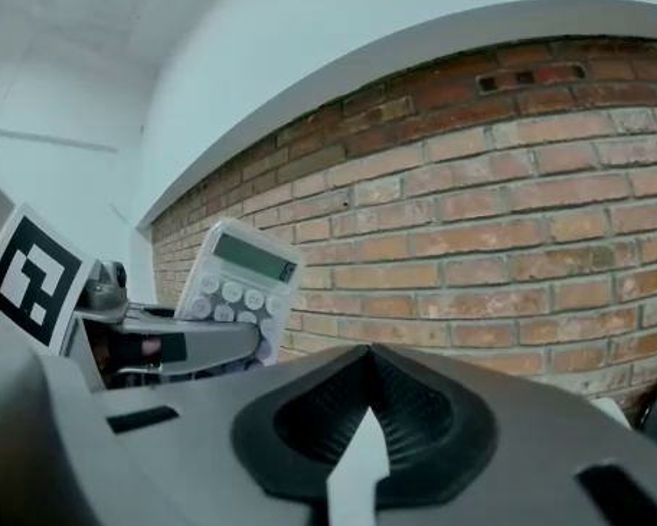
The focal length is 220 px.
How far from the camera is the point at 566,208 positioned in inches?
8.28

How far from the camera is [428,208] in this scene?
355 millimetres

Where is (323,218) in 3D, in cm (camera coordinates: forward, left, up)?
(50.4, 1.3, 10.4)

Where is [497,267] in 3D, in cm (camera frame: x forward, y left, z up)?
(29.2, -27.5, -1.3)

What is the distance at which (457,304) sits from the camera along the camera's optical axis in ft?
1.113

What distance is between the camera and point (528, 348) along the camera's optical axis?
26.7 centimetres

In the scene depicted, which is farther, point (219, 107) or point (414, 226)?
point (219, 107)

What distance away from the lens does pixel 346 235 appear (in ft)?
1.536

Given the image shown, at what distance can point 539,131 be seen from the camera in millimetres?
215

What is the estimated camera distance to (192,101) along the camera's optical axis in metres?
0.704

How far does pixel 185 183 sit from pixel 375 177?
0.844m

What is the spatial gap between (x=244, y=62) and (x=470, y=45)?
58.7 centimetres

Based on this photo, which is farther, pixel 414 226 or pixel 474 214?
pixel 414 226

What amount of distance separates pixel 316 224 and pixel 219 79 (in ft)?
1.988

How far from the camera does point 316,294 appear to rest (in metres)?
0.536

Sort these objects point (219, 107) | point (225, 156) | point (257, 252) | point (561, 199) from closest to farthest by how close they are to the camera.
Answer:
point (257, 252) < point (561, 199) < point (219, 107) < point (225, 156)

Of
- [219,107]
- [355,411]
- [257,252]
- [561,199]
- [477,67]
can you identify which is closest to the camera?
[355,411]

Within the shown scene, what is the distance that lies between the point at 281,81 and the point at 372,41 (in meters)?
0.212

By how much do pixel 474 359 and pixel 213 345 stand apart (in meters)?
0.402

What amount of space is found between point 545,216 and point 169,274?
1.765 metres

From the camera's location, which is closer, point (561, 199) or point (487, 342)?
point (561, 199)

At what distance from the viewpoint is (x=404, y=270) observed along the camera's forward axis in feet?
1.299

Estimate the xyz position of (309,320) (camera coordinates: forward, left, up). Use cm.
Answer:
(55.9, 5.1, -14.7)
